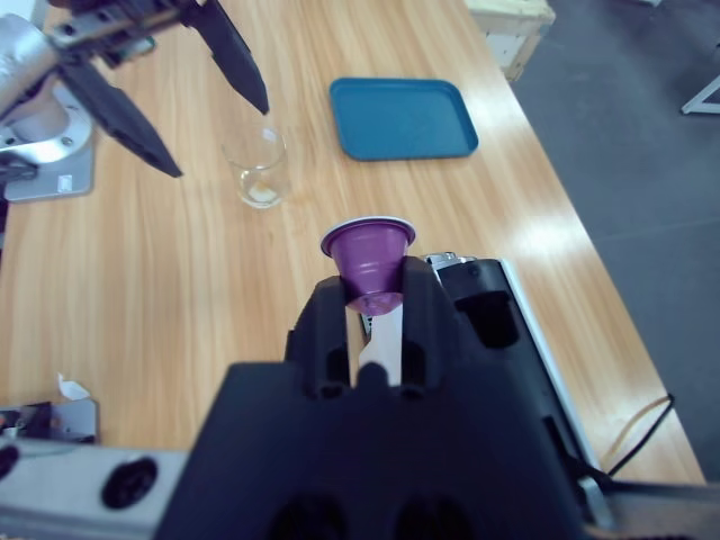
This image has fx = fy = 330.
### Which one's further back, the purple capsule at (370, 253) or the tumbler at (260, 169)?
tumbler

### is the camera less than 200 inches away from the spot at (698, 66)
Yes

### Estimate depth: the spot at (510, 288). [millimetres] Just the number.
239

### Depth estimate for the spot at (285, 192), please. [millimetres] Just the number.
471

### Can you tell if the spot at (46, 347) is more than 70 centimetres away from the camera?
No

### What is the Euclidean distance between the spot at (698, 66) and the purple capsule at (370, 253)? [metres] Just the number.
3.738

